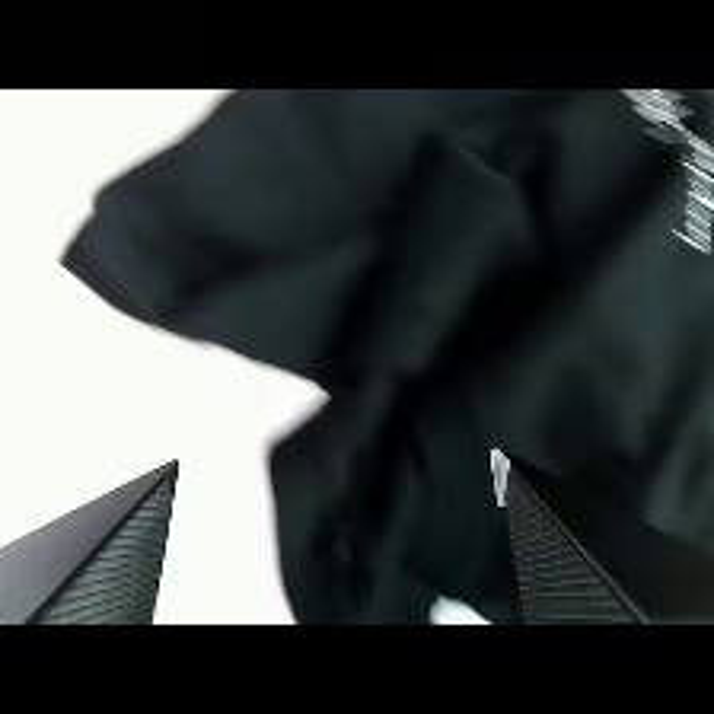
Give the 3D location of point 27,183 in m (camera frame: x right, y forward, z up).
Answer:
(-0.068, 0.171, 0.042)

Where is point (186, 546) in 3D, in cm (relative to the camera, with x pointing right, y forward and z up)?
(-4.5, 23.8, -5.5)

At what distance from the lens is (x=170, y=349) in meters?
0.208

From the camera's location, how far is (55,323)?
0.603 feet

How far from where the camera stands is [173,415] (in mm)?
216

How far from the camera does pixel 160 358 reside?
207mm

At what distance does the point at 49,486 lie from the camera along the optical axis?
0.646 ft

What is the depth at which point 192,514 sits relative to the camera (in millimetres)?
234

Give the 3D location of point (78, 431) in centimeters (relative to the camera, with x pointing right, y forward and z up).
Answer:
(-6.6, 19.7, -1.6)

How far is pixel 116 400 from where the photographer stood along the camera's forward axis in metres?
0.201

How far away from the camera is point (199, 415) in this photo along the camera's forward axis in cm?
22.2

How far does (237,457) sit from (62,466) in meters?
0.057

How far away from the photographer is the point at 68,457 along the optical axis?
19.8 cm

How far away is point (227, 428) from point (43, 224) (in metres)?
0.083

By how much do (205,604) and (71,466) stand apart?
8.0cm
